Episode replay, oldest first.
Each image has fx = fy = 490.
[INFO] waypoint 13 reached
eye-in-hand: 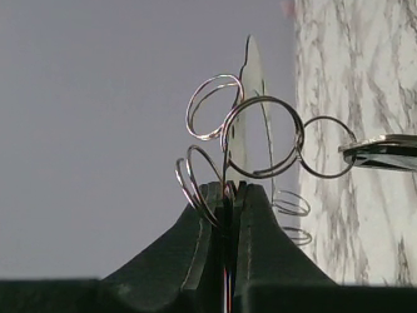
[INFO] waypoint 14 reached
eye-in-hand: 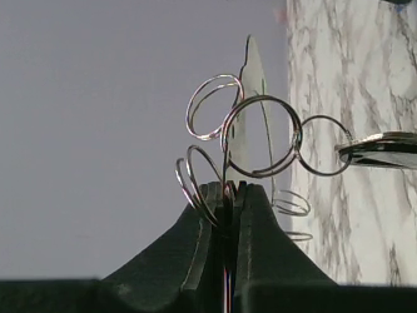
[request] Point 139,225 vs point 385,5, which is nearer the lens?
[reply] point 385,5
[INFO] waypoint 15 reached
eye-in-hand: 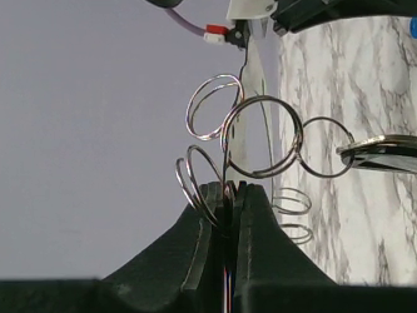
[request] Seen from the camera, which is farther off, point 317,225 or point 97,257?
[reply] point 97,257
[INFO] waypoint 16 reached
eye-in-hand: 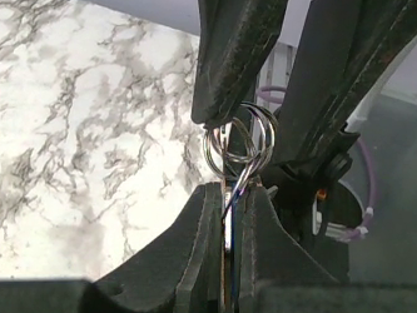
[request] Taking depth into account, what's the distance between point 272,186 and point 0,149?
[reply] 0.287 meters
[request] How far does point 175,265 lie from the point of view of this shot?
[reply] 0.087 meters
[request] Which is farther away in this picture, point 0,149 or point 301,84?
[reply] point 0,149
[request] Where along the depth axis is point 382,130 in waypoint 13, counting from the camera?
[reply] 0.514 meters
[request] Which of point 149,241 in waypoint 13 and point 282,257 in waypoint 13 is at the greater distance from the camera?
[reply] point 149,241 in waypoint 13
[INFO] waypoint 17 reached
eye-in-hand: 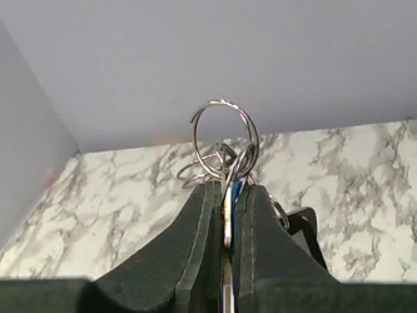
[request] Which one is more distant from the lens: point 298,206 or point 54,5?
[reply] point 54,5
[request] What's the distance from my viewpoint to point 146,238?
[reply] 0.758 meters
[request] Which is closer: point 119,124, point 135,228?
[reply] point 135,228
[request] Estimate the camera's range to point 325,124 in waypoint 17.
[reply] 0.853 meters
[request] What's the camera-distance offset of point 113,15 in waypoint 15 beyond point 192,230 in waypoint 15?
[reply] 0.751 meters
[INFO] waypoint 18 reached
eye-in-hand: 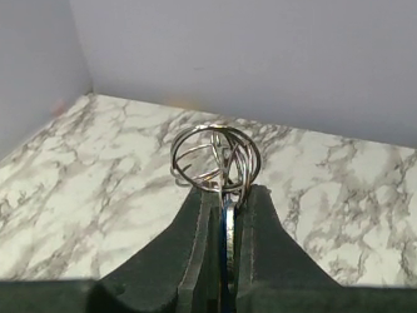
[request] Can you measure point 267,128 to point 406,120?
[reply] 0.236 meters
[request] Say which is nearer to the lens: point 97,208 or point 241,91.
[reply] point 97,208
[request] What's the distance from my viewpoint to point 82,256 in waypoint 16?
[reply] 0.475 meters
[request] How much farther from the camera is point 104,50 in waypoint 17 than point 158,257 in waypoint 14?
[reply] 0.796 meters
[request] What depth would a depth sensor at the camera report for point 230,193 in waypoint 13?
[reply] 0.139 meters
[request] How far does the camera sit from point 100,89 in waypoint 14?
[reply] 0.824 meters
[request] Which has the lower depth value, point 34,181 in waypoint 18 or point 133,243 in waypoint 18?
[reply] point 133,243 in waypoint 18
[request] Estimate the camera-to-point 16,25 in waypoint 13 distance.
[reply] 0.829 meters
